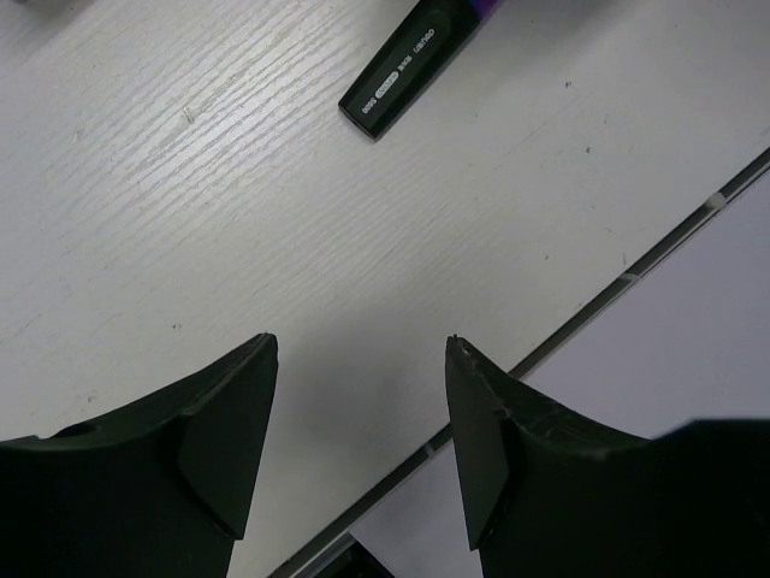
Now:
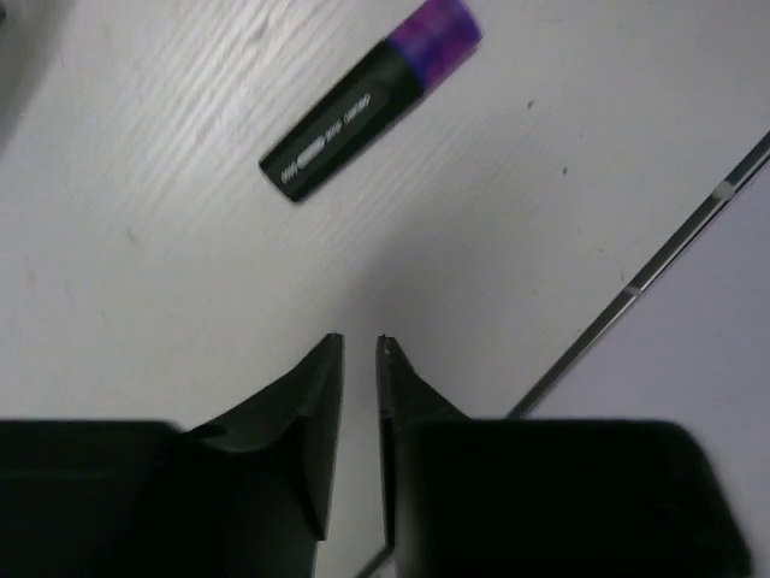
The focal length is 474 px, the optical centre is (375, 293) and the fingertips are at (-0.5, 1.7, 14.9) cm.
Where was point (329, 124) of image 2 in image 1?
[400, 59]
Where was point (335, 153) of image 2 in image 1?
[409, 82]
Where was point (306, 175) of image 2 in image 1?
[385, 105]
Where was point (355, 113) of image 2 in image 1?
[422, 46]
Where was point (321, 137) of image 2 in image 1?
[395, 72]
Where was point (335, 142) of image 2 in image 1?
[408, 71]
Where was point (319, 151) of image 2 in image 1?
[394, 81]
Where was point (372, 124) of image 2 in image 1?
[436, 57]
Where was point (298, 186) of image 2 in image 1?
[379, 116]
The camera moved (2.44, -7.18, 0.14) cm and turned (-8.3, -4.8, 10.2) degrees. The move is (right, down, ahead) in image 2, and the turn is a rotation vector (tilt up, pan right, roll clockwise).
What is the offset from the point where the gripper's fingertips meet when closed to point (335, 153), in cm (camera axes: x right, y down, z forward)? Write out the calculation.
Same point in image 1: (409, 82)
Lens distortion: small
Without the rotation = (409, 82) rotated by (8.3, 4.8, -10.2) degrees = (406, -15)
Shift in y = -15 - 153 = -168 px
Pixels from centre = -15 - 293 = -308 px
Depth = (focal length * move down - pixels from centre * move ahead) / shift = (474 * (-7.18) - (-308) * 0.14) / (-168) = (-3403.32 - (-43.12)) / (-168) = -3360.2 / (-168) = 20.0 cm
Right of the camera = (x - centre x) * depth / focal length = (335 - 375) * 20.0 / 474 = -1.7 cm
Down from the camera = (y - centre y) * depth / focal length = (153 - 293) * 20.0 / 474 = -5.9 cm
Offset = (right, down, depth) - fingertips = (-1.7, -5.9, 20.0) - (-0.5, 1.7, 14.9) = (-1.2, -7.6, 5.1) cm
Between the fingers? no
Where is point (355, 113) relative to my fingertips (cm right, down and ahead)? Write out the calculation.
Same point in image 1: (422, 46)
Lens distortion: small
Without the rotation = (422, 46) rotated by (8.3, 4.8, -10.2) degrees = (413, -60)
Shift in y = -60 - 113 = -173 px
Pixels from centre = -60 - 293 = -353 px
Depth = (focal length * move down - pixels from centre * move ahead) / shift = (474 * (-7.18) - (-353) * 0.14) / (-173) = (-3403.32 - (-49.42)) / (-173) = -3353.9 / (-173) = 19.4 cm
Right of the camera = (x - centre x) * depth / focal length = (355 - 375) * 19.4 / 474 = -0.8 cm
Down from the camera = (y - centre y) * depth / focal length = (113 - 293) * 19.4 / 474 = -7.4 cm
Offset = (right, down, depth) - fingertips = (-0.8, -7.4, 19.4) - (-0.5, 1.7, 14.9) = (-0.3, -9.1, 4.5) cm
Between the fingers? no
